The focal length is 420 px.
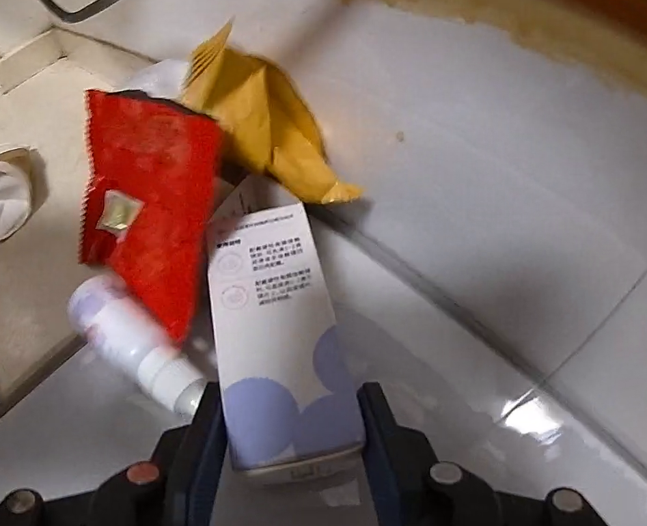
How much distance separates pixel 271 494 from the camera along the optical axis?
0.112 m

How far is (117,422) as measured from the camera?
12.6cm

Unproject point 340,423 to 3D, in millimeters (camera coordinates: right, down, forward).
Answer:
(4, 38, 96)

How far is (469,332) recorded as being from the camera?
0.139 m

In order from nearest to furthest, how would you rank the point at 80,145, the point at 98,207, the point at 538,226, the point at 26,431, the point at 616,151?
the point at 616,151 → the point at 538,226 → the point at 26,431 → the point at 98,207 → the point at 80,145

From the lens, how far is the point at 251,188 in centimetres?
13.6

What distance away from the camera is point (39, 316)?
0.497 feet

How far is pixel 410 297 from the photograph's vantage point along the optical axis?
0.148 meters

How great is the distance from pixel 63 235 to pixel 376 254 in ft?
0.494

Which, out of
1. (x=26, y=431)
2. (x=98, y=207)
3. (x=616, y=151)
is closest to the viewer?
(x=616, y=151)

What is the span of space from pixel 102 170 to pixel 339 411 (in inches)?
5.01

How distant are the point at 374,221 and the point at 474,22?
0.084m

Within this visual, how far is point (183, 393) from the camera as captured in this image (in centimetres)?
11.3

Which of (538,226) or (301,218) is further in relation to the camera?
(301,218)

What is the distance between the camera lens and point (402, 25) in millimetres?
88

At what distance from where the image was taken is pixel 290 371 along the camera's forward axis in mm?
103

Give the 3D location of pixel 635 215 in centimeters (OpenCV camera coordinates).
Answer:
(6.7, -1.1, 7.1)

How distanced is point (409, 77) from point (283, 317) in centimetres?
7.1

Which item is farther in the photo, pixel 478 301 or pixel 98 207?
pixel 98 207

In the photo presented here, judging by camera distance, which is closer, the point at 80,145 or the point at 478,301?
the point at 478,301

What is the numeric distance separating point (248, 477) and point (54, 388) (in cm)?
9.3

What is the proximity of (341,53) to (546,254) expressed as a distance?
7.7 centimetres

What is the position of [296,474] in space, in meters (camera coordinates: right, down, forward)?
(-0.006, 0.054, 0.098)
